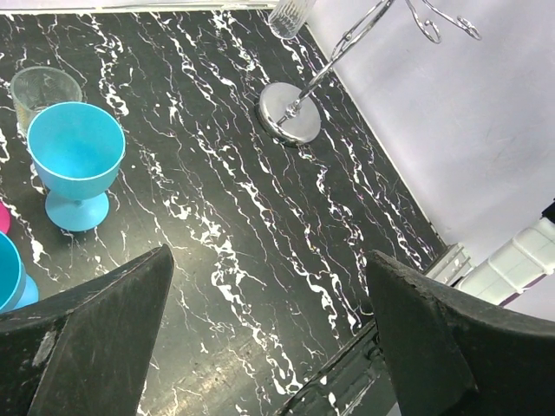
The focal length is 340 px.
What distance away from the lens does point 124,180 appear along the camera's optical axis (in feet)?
1.621

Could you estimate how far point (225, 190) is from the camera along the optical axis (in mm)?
569

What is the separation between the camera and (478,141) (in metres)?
0.701

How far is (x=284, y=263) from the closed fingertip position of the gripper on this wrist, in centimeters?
43.0

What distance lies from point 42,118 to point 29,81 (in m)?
0.113

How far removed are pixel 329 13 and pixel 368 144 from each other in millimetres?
363

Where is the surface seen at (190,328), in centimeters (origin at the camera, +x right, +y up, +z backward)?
(-11.1, -16.1, -46.3)

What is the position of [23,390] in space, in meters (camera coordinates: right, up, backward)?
(-0.046, -0.034, -0.063)

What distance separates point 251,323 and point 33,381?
0.464 meters

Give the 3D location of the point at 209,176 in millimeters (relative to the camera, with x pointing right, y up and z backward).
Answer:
(-103, 56, -564)

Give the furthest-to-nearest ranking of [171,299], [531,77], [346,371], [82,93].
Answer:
1. [531,77]
2. [346,371]
3. [82,93]
4. [171,299]

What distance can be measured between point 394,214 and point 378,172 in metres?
0.102

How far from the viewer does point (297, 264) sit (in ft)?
1.917

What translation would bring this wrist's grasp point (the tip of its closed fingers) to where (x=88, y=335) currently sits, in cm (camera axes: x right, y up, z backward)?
(-4.3, -1.2, 6.7)

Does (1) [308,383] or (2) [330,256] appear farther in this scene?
(2) [330,256]

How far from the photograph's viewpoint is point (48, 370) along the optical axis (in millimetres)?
68

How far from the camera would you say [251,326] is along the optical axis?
0.505 m

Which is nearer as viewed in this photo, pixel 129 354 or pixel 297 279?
pixel 129 354

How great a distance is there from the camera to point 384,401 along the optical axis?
1.861 feet

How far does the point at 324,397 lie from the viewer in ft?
1.708

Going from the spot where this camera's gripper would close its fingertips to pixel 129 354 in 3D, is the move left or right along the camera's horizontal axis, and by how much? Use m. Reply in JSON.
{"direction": "left", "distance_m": 0.043}

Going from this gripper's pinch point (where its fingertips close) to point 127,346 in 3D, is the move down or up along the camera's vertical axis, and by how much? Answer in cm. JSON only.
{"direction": "down", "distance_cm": 2.3}

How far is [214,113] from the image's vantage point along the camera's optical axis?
0.617 m

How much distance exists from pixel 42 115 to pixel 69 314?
30.8cm

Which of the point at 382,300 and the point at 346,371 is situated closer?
the point at 382,300

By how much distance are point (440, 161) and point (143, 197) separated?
25.26 inches

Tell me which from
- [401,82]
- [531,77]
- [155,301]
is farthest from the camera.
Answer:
[401,82]
